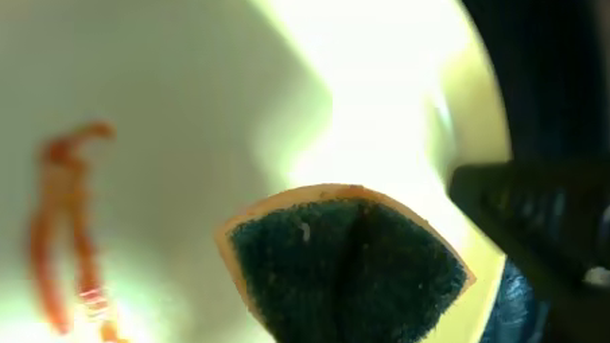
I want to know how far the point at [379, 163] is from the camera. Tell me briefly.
That's 15.7 centimeters.
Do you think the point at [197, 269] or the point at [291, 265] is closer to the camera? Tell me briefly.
The point at [291, 265], I think.
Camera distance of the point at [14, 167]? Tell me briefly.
Approximately 10.7 centimeters.
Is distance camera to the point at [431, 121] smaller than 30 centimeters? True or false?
True
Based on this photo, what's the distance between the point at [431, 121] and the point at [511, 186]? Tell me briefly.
It comes to 3.7 centimeters.
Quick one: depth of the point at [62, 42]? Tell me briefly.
Somewhere near 10.8 centimeters.
